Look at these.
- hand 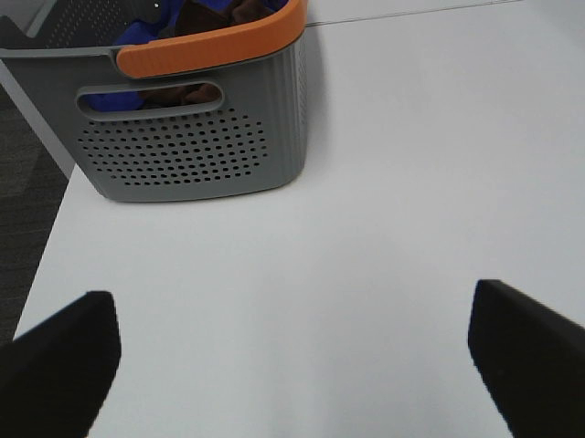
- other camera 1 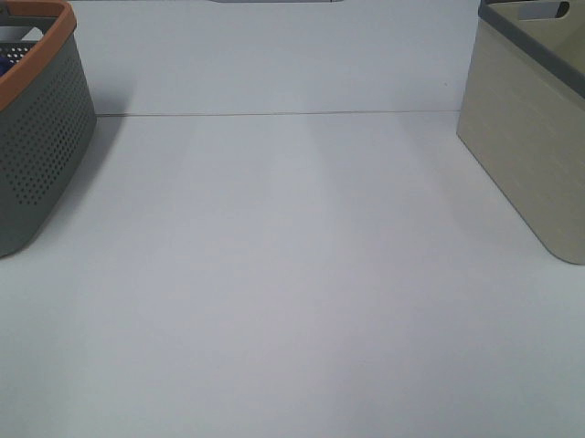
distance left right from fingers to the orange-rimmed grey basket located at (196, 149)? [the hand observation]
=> left: 3 inches
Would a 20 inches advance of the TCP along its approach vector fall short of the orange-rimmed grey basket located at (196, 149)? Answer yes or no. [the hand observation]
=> no
